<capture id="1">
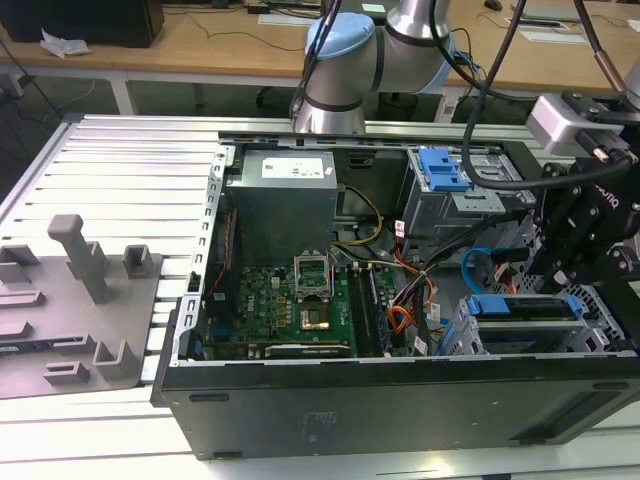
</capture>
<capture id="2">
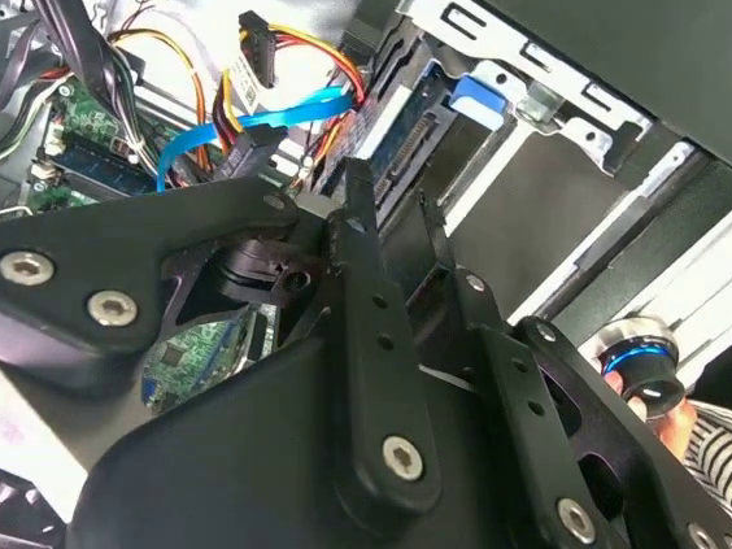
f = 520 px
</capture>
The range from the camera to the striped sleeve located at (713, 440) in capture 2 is 663 mm.
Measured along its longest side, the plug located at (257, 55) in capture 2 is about 23 mm.
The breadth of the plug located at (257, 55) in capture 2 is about 12 mm.
